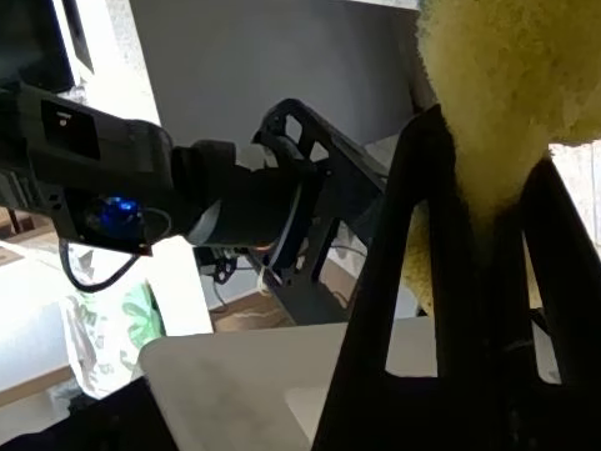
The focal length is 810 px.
Prompt: What is the range offset of the point at column 253, row 63 behind the point at column 332, row 271? No need to be exact.
Response: Approximately 27 inches.

Prompt: I'm trying to figure out if the point at column 241, row 416 or the point at column 104, row 345 is closer to the camera. Which?
Response: The point at column 241, row 416.

Prompt: What depth would a depth sensor at the camera report for the point at column 274, row 232? No need to be exact.
Response: Approximately 26 inches.

Prompt: Need the farther of the point at column 41, row 24 and the point at column 356, row 227 from the camera.
Response: The point at column 41, row 24.

Prompt: Work out how far the point at column 241, row 416 is from the point at column 253, row 63. No need to be exact.
Response: Approximately 43 inches.

Prompt: Can you measure the point at column 41, row 24 to the point at column 274, row 232? No need to be exact.
Response: Approximately 37 inches.

